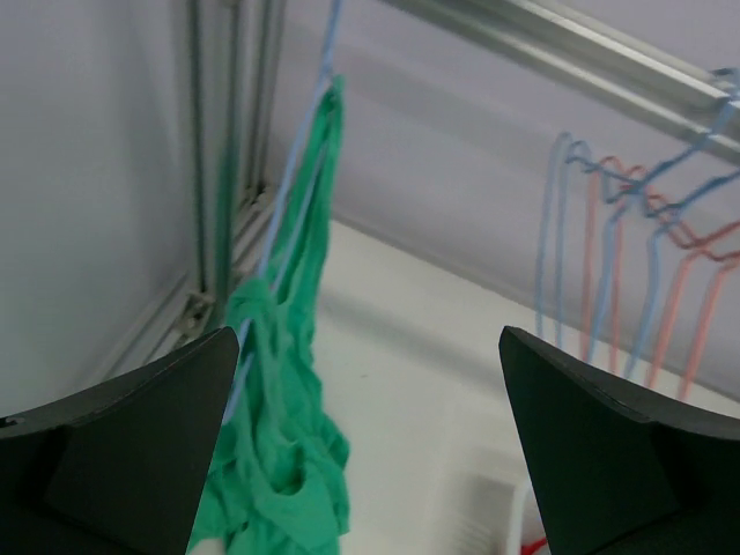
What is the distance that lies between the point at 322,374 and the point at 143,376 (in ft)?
1.787

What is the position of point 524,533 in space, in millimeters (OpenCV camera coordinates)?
(182, 300, 541)

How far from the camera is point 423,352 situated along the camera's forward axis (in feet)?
2.314

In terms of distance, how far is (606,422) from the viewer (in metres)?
0.083

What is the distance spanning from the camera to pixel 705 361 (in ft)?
2.742

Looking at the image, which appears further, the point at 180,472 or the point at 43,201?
the point at 43,201

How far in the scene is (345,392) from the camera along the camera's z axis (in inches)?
24.69

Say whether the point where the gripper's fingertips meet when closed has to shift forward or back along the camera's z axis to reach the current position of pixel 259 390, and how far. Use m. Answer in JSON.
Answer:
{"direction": "forward", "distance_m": 0.177}

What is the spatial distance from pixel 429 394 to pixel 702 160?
479 mm

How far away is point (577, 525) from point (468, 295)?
0.718 metres

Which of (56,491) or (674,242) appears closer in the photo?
(56,491)

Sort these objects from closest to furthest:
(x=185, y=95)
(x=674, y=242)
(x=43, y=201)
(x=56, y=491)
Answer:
(x=56, y=491)
(x=185, y=95)
(x=43, y=201)
(x=674, y=242)

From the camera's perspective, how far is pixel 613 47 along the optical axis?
248 mm

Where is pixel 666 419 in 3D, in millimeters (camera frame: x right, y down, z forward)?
(49, 22, 74)

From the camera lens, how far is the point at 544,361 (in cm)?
11.4

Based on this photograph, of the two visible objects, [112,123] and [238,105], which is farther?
[112,123]

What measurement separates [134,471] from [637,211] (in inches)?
28.88

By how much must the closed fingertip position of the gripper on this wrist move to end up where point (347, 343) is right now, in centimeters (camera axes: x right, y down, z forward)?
(-3.6, 7.1, 52.5)

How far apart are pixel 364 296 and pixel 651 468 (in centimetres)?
66.8

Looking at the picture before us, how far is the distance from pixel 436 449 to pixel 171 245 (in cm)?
46.7

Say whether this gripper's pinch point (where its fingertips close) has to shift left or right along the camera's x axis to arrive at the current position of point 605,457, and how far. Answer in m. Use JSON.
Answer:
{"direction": "right", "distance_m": 0.045}

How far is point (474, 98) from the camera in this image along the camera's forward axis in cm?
61.5

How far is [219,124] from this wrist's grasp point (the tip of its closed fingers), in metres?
0.287

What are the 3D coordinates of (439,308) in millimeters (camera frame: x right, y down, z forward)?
(113, 40, 766)

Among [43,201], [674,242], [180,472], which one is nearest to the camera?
[180,472]

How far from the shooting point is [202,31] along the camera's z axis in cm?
29.8

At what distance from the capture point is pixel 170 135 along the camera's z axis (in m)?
0.515
